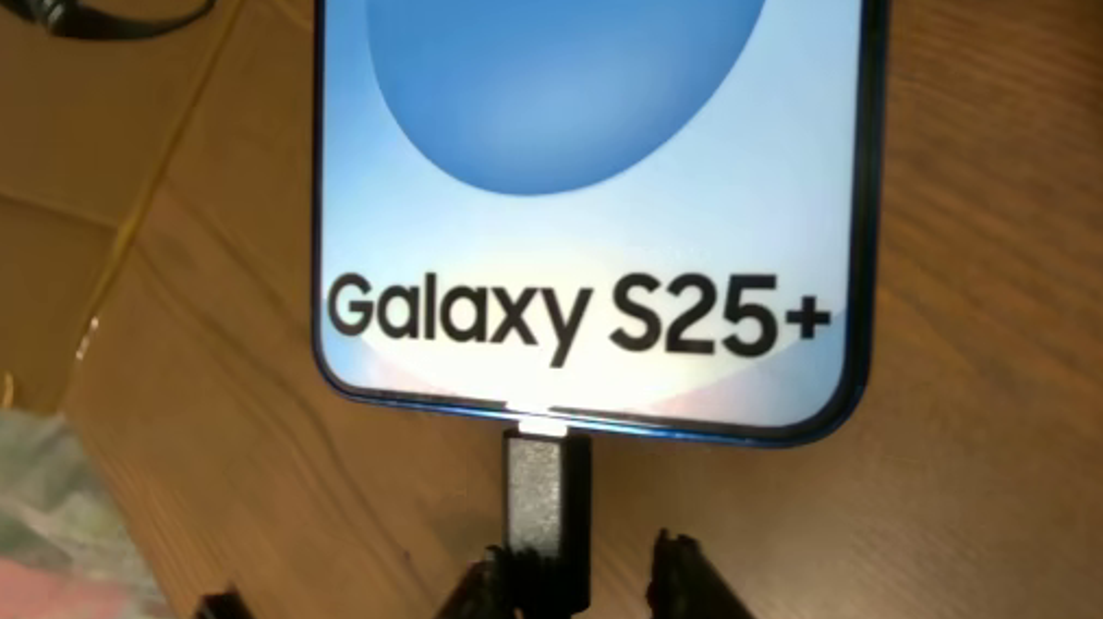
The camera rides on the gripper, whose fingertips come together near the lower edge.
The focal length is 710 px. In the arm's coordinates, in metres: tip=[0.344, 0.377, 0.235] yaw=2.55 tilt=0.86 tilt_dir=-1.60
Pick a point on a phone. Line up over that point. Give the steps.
Phone: pixel (598, 127)
Where the gripper would land: (563, 616)
Offset right in the image ≈ 0.018 m
Offset up in the image ≈ 0.056 m
Image right, in the arm's axes = (cos(yaw), sin(yaw)) = (cos(2.55), sin(2.55)) = (-0.830, 0.558)
Image up, in the arm's axes = (-sin(yaw), cos(yaw)) = (-0.558, -0.830)
Move = offset right × image right + offset up × image up = 0.018 × (-0.830, 0.558) + 0.056 × (-0.558, -0.830) = (-0.046, -0.036) m
Goal = tip + move = (0.344, 0.377) + (-0.046, -0.036) = (0.298, 0.341) m
Distance to move = √((-0.046)² + (-0.036)²) = 0.058 m
Lined up before the move (within 0.02 m)? 0.058 ≥ 0.02, so no
